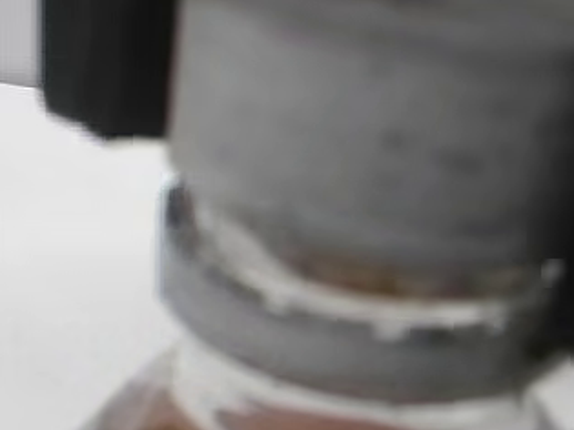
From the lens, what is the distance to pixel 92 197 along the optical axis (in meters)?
0.570

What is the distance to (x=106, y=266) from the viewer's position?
1.593 feet

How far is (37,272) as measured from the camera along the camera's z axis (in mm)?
476

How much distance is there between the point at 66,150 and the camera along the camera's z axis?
2.111ft

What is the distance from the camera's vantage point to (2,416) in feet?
1.186
